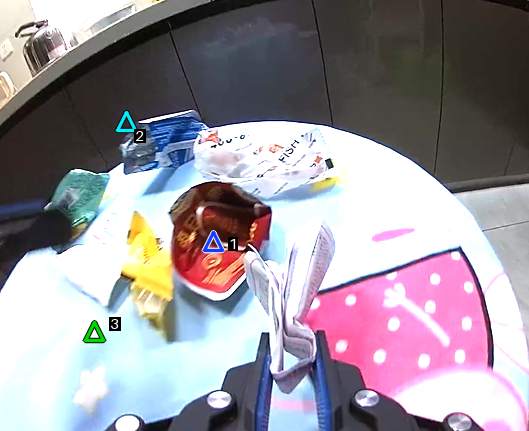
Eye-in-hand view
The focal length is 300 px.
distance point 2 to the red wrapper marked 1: 71 centimetres
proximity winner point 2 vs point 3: point 3
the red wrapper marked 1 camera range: 22 centimetres
